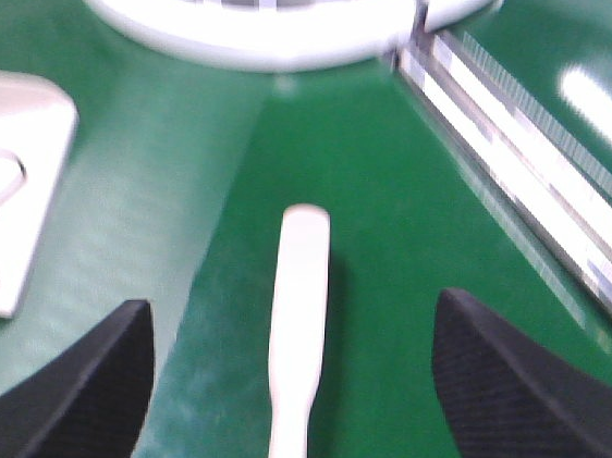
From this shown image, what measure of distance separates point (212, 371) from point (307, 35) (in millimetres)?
356

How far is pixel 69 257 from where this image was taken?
46.1cm

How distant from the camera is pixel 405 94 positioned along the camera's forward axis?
58.1cm

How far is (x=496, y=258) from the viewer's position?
0.480 m

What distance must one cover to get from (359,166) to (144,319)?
1.404ft

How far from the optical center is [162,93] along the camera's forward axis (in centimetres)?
56.2

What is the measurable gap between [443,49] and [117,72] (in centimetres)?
37.1

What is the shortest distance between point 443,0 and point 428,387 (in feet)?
1.431

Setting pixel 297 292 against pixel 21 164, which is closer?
pixel 297 292

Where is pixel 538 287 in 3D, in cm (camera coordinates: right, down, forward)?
(19.6, 4.9, 46.7)

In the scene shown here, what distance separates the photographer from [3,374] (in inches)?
16.08

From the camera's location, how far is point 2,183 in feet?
1.619

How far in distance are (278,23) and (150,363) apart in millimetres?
513

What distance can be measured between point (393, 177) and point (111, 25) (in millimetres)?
369

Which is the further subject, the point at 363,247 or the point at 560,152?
the point at 560,152

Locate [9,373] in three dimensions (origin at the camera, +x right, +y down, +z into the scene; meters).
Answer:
(-0.224, 0.109, 0.409)

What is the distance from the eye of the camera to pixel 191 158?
1.709 ft

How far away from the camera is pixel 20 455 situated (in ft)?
0.216

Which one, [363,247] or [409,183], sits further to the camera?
[409,183]

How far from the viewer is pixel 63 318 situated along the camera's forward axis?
43.3 cm

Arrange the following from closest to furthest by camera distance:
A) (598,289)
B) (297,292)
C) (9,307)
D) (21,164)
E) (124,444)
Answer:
(124,444), (297,292), (9,307), (598,289), (21,164)

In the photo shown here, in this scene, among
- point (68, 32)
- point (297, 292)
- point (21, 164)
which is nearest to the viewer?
point (297, 292)

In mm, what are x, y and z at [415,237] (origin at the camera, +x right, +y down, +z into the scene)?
(98, 8, 486)
